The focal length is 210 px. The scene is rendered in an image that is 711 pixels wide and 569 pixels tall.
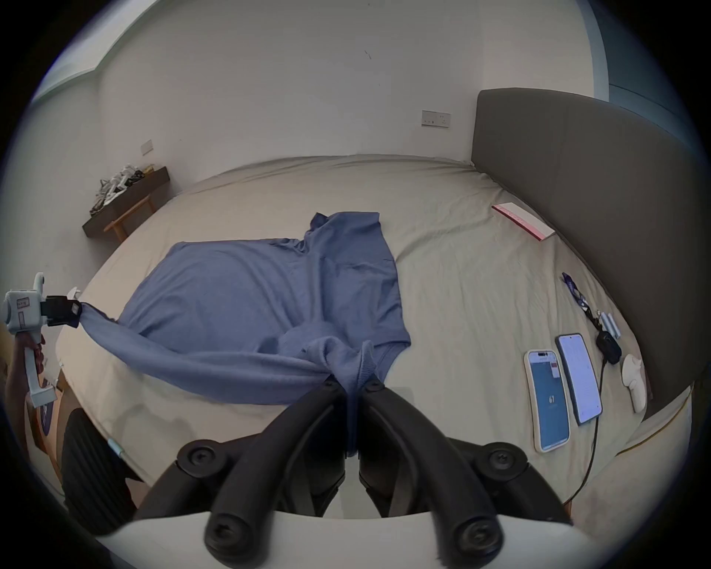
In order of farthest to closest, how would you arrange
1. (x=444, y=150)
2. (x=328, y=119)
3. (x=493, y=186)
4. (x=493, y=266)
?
(x=444, y=150)
(x=328, y=119)
(x=493, y=186)
(x=493, y=266)

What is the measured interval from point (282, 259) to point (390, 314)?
25.2cm

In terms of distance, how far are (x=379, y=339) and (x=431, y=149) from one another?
128.5 cm

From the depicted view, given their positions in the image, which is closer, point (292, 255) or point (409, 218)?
point (292, 255)

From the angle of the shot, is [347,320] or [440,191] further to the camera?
[440,191]

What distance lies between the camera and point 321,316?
30.4 centimetres

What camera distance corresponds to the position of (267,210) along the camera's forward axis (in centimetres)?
61.0

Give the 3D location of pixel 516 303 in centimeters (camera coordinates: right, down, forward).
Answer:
(29.0, 3.5, 30.7)

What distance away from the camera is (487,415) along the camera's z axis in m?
0.19

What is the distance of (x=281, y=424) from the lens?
0.205 feet

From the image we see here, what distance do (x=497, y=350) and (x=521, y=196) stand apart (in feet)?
2.56

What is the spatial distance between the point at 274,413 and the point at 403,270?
0.31 meters

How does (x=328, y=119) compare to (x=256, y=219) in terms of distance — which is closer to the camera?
(x=256, y=219)

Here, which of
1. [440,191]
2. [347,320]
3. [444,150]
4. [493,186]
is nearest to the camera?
[347,320]

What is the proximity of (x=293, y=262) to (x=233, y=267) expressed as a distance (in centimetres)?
14.4

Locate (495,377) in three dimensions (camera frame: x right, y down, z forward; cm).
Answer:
(18.9, 12.5, 22.5)

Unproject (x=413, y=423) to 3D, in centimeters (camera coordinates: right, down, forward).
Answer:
(2.1, 4.9, 6.2)

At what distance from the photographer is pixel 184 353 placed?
10.22 inches

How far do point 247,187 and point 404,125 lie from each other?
0.94 meters

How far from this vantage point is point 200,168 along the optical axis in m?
1.13

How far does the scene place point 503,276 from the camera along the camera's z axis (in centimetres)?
35.6

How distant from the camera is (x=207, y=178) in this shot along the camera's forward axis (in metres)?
1.18

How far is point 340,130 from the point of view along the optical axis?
1032mm
